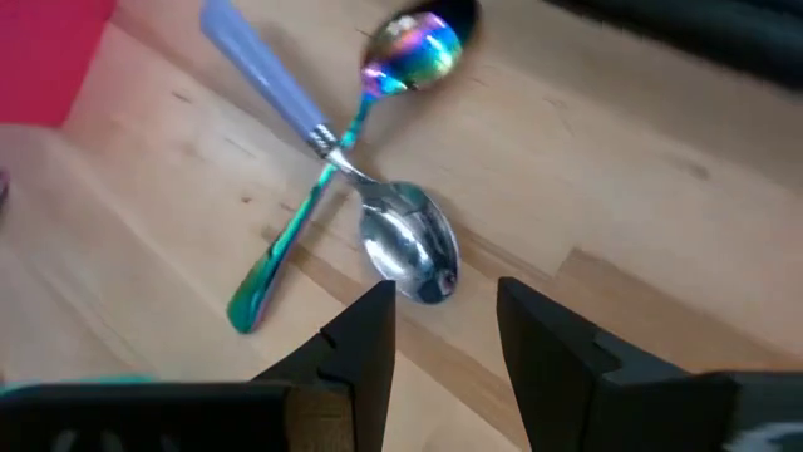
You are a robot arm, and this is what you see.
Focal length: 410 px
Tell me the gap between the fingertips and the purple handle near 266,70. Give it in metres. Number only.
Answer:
0.123
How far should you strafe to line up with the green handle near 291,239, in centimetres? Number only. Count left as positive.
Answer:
6.2
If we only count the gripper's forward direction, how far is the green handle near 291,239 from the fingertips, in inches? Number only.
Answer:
2.7
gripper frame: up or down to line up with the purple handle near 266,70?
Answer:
up
